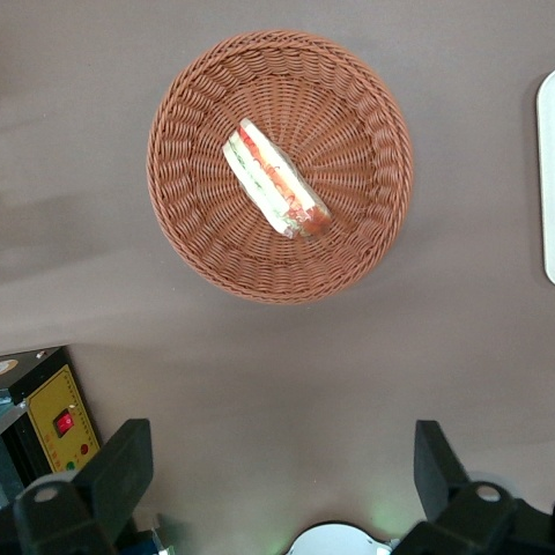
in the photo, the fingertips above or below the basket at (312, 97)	below
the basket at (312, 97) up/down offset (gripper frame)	up 20 centimetres
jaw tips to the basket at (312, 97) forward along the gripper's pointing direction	38 centimetres
